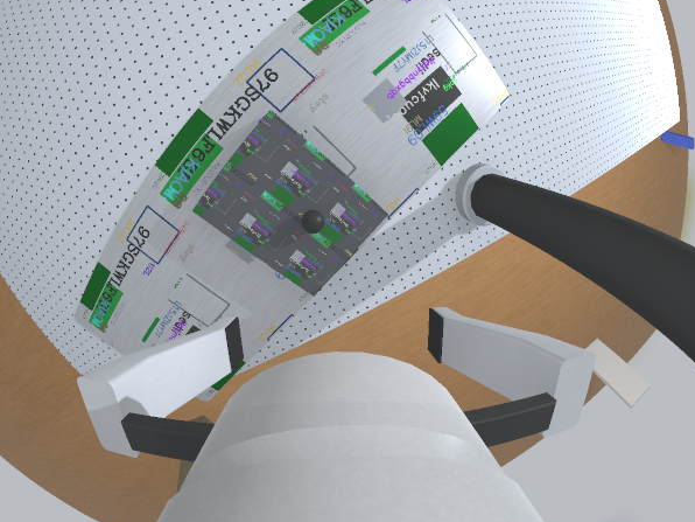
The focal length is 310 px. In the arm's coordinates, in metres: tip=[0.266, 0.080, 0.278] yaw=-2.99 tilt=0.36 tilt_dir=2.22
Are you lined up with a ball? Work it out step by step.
Ball: at (313, 221)
Spot straight below the gripper: (296, 219)
Error right in the picture ≈ 0.016 m
Error up in the picture ≈ 0.003 m
Picture right, in the arm's axes = (cos(yaw), sin(yaw)) = (cos(-2.99), sin(-2.99)) = (-0.989, -0.151)
Picture up, in the arm's axes = (-sin(yaw), cos(yaw)) = (0.151, -0.989)
Move = error right × picture right + error up × picture up = 0.016 × (-0.989, -0.151) + 0.003 × (0.151, -0.989) = (-0.015, -0.005) m
Target = tip + move = (0.266, 0.080) + (-0.015, -0.005) = (0.251, 0.075) m
Length of the move = √((-0.015)² + (-0.005)²) = 0.016 m
Lined up (within 0.02 m)? 0.016 < 0.02, so yes
